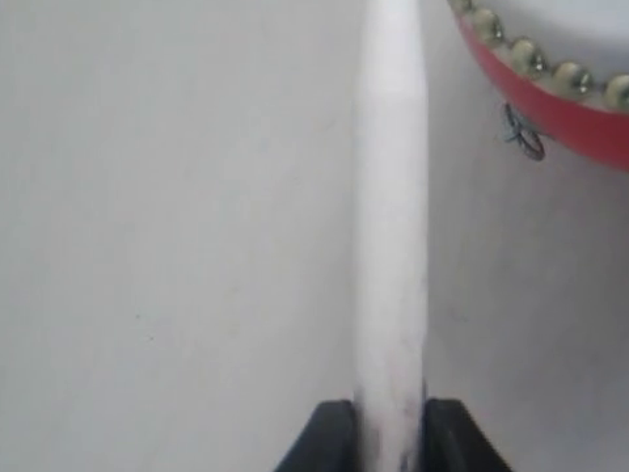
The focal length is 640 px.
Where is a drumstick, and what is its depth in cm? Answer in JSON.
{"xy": [391, 206], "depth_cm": 10.9}
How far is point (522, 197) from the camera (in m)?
0.246
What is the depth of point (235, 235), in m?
0.323
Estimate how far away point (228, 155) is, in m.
0.324
